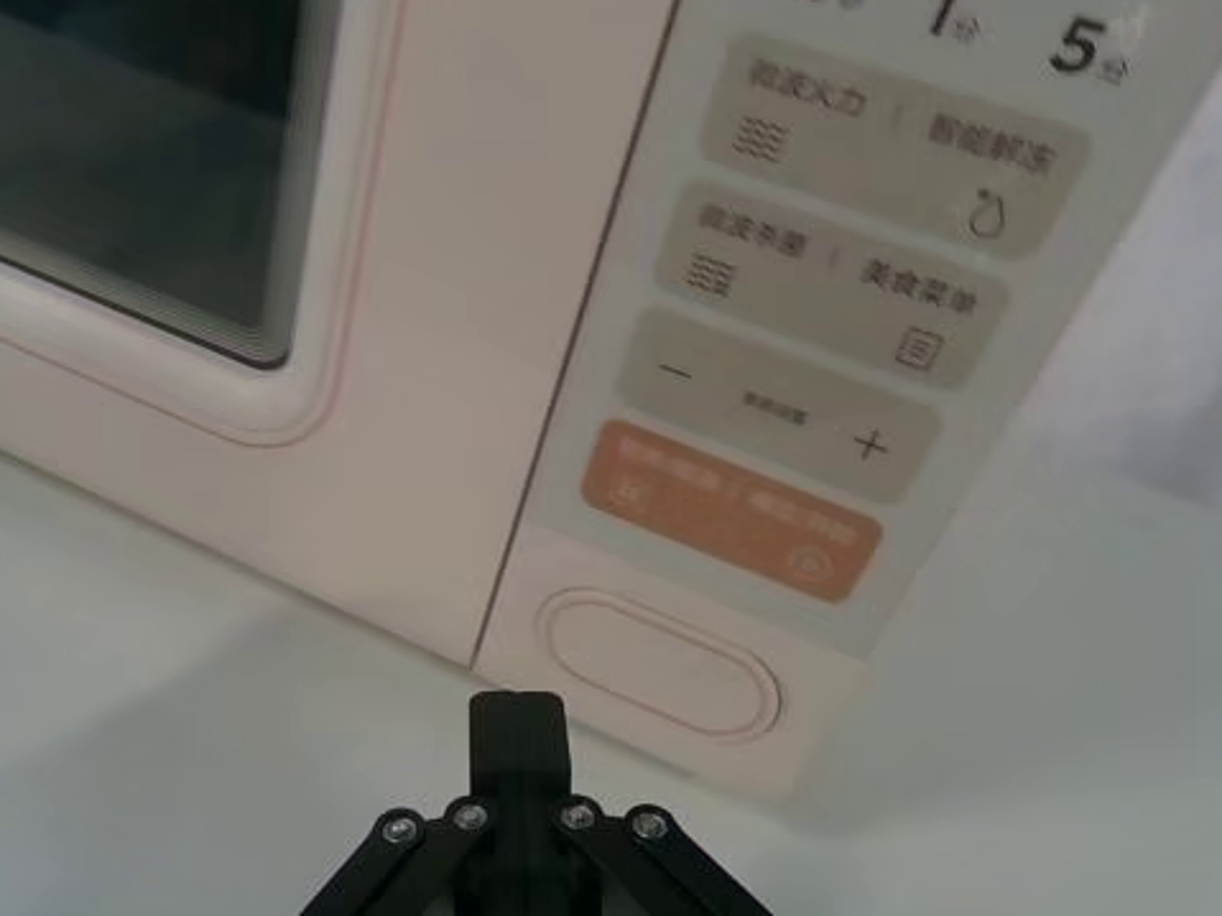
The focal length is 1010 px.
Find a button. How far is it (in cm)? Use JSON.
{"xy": [656, 662], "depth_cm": 22.9}
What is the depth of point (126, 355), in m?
0.252
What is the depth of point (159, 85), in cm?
22.0
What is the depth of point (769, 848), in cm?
24.4
